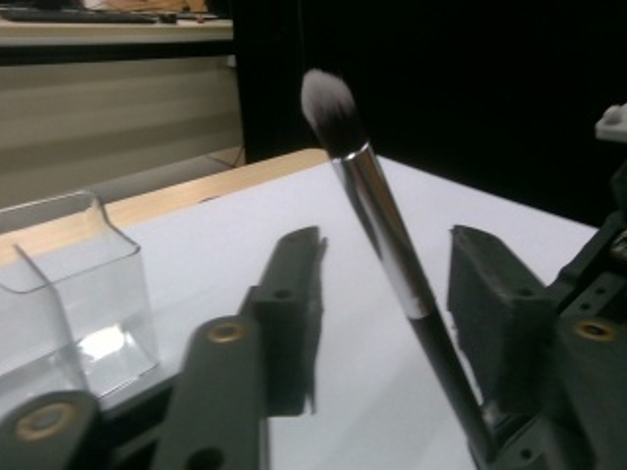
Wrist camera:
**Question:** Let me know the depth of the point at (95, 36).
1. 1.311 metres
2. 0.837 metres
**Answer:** 1.

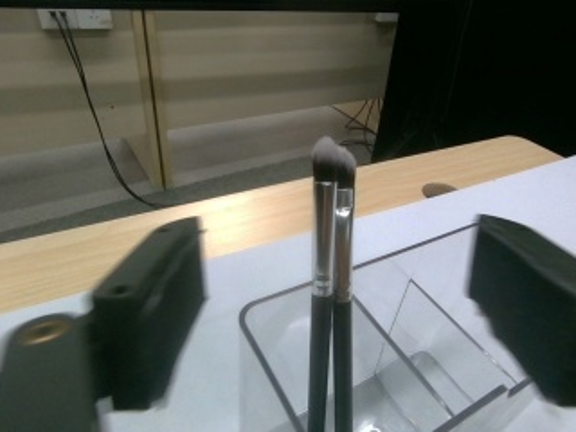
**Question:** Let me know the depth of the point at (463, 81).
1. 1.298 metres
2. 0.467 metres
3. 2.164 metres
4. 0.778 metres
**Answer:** 1.

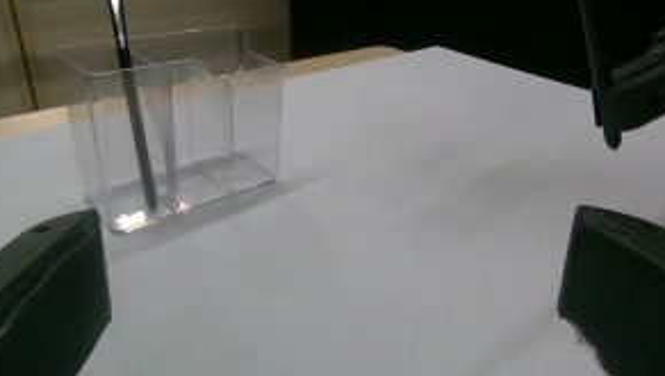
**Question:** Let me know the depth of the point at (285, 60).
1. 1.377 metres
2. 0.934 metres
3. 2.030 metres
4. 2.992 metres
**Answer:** 3.

